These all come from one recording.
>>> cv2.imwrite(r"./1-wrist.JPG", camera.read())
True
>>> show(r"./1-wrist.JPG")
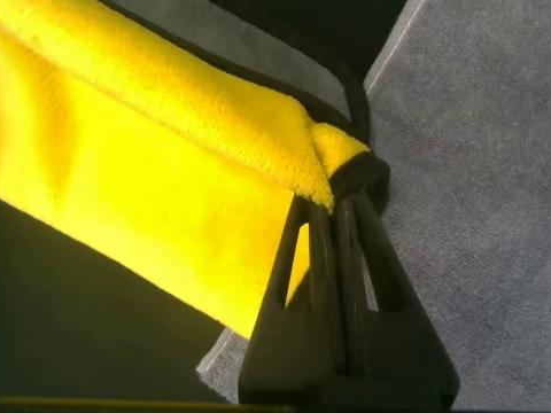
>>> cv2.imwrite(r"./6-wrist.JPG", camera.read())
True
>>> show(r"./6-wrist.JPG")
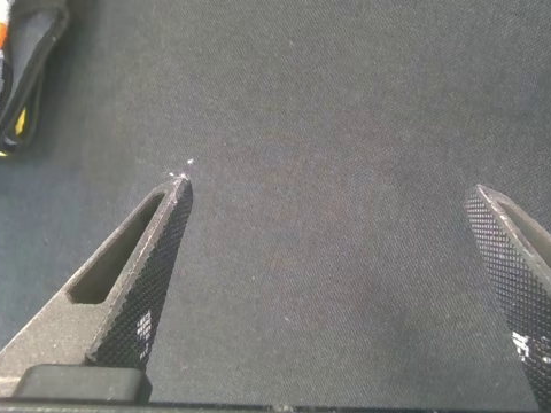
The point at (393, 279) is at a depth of 22.7 cm.
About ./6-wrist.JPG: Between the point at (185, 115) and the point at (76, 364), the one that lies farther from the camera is the point at (185, 115).
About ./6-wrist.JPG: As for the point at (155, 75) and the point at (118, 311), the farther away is the point at (155, 75).
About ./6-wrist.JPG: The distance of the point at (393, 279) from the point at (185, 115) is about 17.9 cm.
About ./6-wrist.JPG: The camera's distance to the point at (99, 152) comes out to 29.4 cm.
